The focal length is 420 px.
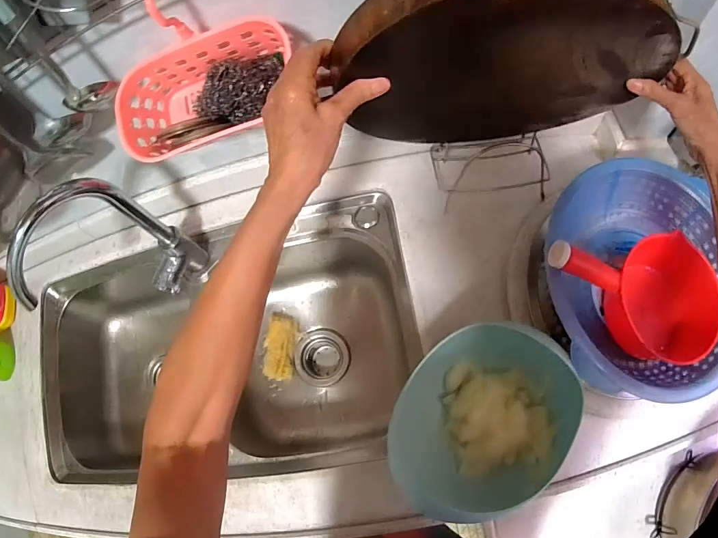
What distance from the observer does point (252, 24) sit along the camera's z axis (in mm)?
366

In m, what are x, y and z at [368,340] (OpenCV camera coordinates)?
(0.017, 0.134, 0.783)

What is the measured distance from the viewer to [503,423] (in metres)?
0.488

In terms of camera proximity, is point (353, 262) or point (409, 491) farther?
point (353, 262)

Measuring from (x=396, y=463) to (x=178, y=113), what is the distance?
502mm

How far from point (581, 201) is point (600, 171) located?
50mm

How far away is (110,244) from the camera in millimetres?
708

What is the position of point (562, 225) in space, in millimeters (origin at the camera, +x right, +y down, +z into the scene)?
(261, -61, 499)

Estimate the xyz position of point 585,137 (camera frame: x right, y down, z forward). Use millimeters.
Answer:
(390, -245, 642)

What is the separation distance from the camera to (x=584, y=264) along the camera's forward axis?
1.407 feet

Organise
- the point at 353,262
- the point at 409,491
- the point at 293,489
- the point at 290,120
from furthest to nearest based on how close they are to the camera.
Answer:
1. the point at 353,262
2. the point at 293,489
3. the point at 409,491
4. the point at 290,120

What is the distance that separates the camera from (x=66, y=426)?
26.10 inches

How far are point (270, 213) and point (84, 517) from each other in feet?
2.388

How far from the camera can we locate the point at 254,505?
527 millimetres

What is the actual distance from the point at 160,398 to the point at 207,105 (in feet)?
0.981

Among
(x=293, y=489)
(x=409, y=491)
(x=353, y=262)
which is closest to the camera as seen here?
(x=409, y=491)

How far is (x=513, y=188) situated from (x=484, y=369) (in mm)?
280

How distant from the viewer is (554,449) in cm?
43.8

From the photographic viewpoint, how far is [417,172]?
644 millimetres

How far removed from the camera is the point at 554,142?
666 millimetres

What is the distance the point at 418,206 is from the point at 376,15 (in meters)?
0.402
